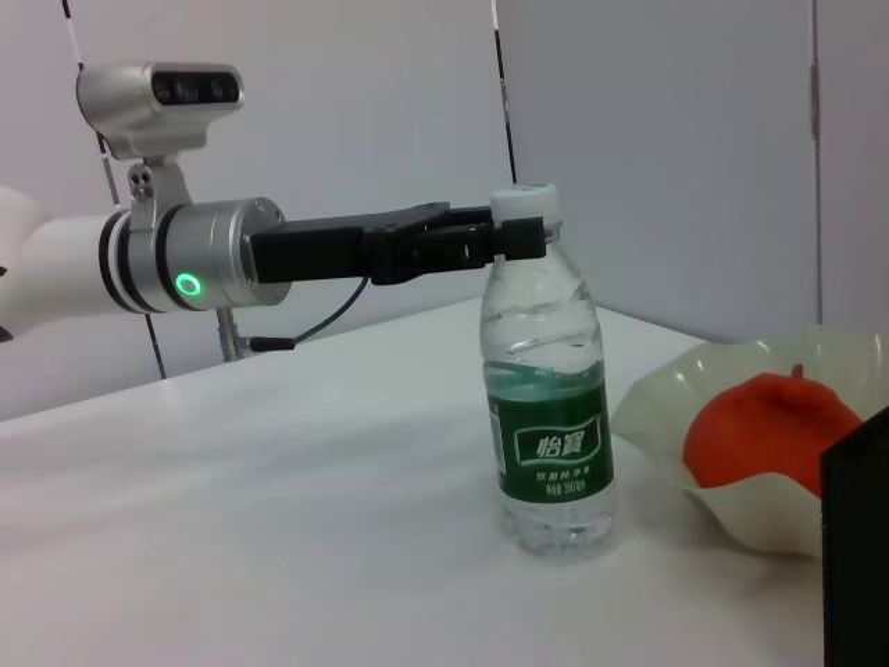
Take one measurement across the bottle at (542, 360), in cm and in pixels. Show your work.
Actual size ≈ 18.0 cm
Edges: (526, 187), (561, 556)
Apparent size = √((561 − 526)² + (556 − 187)²) = 371 px
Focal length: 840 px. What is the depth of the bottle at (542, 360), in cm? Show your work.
Distance from the camera = focal length × actual size ÷ apparent size = 840 × 18.0 ÷ 371 = 40.8 cm
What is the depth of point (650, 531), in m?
0.442
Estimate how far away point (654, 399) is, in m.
0.486
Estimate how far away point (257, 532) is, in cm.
50.0
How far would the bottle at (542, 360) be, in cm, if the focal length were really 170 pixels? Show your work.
Distance from the camera = focal length × actual size ÷ apparent size = 170 × 18.0 ÷ 371 = 8.2 cm
